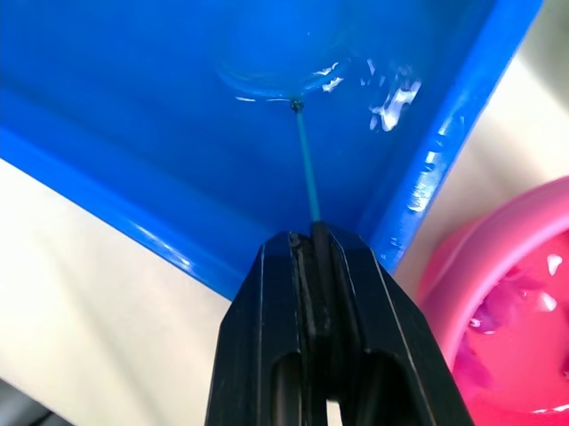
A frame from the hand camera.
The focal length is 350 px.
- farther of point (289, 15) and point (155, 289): point (155, 289)
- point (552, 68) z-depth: 15.6 cm
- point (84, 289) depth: 20.5 cm
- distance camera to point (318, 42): 15.3 cm
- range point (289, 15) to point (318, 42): 1.8 cm
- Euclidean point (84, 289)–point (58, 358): 4.6 cm
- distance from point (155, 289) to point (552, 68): 22.5 cm
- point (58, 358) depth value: 20.6 cm
